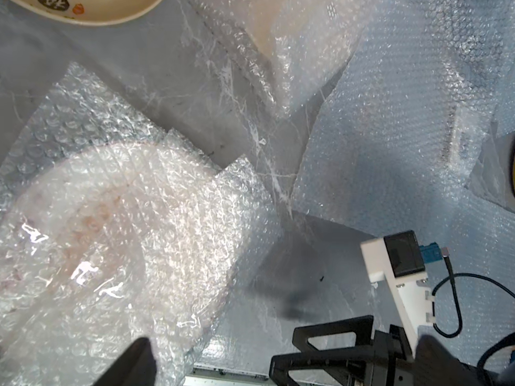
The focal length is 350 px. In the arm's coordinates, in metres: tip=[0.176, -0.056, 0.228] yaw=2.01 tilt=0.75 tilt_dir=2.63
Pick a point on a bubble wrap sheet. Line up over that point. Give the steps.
Bubble wrap sheet: at (104, 243)
Going straight down, the gripper lands at: (123, 218)
Offset right in the image: about -0.013 m
Offset up in the image: about -0.013 m
Image right, in the arm's axes = (cos(yaw), sin(yaw)) = (cos(2.01), sin(2.01)) = (-0.425, 0.905)
Image up, in the arm's axes = (-sin(yaw), cos(yaw)) = (-0.905, -0.425)
Move = offset right * image right + offset up * image up = -0.013 * (-0.425, 0.905) + (-0.013) * (-0.905, -0.425) = (0.017, -0.006) m
New position = tip + move = (0.176, -0.056) + (0.017, -0.006) = (0.193, -0.062) m
Distance to move = sqrt(0.017^2 + (-0.006)^2) = 0.018 m
Lined up before the move (within 0.02 m)? 0.018 < 0.02, so yes
